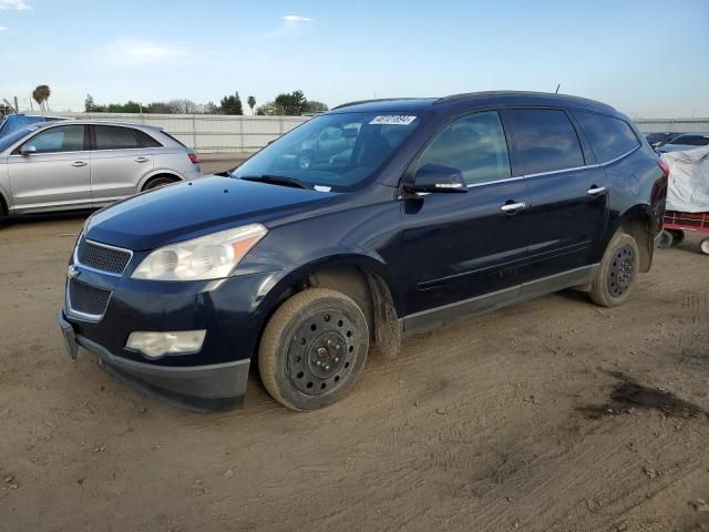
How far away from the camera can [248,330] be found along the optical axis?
302cm

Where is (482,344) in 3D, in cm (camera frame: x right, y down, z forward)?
(97, 59, 450)

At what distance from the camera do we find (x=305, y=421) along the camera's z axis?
334 centimetres

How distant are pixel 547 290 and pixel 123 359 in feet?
10.5

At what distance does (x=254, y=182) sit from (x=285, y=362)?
135 centimetres

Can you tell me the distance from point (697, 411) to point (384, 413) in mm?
1826

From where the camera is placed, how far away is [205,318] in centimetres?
291

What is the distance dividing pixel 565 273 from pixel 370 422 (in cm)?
231

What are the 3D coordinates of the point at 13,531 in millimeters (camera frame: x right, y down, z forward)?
(-1397, 1088, 2426)

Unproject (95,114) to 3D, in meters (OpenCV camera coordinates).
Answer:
(-11.90, -6.95, 27.20)

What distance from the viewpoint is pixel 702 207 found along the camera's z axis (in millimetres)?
8039

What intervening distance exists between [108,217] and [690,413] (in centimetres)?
362

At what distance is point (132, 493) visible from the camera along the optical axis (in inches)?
106

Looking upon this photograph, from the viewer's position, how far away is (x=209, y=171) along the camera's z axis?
19.0m

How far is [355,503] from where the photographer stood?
2.63 metres

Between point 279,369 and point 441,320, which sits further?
point 441,320

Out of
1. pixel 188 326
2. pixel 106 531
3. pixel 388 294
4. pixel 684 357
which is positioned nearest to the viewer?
pixel 106 531

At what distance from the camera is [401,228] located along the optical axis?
3.55 meters

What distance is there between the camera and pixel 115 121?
31.1 ft

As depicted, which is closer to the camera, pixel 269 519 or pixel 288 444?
pixel 269 519

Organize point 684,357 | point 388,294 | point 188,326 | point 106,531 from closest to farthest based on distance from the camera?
point 106,531 → point 188,326 → point 388,294 → point 684,357

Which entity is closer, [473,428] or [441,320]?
[473,428]

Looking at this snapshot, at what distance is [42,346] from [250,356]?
2.09 m
